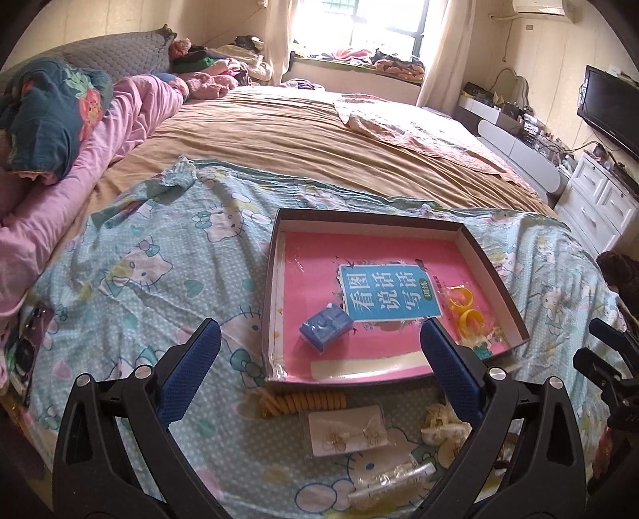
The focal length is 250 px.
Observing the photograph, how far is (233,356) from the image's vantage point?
0.208 m

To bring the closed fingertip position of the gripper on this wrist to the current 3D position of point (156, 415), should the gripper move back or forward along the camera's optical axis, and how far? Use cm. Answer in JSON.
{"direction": "back", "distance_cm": 8.4}

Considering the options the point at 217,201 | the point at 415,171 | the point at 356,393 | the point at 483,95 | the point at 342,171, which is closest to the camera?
the point at 356,393

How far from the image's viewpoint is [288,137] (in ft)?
2.096

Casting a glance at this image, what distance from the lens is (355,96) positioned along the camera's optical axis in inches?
51.41

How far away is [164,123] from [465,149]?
1210 mm

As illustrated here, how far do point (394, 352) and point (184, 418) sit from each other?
213 mm

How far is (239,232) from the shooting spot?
32.9 centimetres

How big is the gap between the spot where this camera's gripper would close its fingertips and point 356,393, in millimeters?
117

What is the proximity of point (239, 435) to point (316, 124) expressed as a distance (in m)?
0.854

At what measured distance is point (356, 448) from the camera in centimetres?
15.1

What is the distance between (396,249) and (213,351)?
0.300 metres

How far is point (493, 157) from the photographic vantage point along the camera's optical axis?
88.2 cm

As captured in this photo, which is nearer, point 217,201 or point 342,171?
point 217,201

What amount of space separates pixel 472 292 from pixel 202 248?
38.6 cm

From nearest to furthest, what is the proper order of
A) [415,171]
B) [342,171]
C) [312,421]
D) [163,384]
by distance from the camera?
[163,384] → [312,421] → [342,171] → [415,171]

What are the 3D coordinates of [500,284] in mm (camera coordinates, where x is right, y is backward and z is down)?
(254, -275, 42)

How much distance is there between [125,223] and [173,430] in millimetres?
329

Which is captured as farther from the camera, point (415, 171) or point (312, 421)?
point (415, 171)

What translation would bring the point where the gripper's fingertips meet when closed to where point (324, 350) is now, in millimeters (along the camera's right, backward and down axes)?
(6, -96, 58)

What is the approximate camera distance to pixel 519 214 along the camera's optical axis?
0.490 m

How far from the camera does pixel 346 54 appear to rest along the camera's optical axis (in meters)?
2.147

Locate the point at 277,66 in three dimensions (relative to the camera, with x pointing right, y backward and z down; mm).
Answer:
(-392, -1813, -1797)

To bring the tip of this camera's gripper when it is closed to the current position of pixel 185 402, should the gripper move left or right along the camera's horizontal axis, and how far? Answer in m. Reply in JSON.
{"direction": "left", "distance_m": 0.048}

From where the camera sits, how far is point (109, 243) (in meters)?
0.275

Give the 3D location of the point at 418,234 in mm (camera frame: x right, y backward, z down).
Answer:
(158, -370, -32)

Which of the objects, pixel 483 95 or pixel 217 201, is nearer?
pixel 217 201
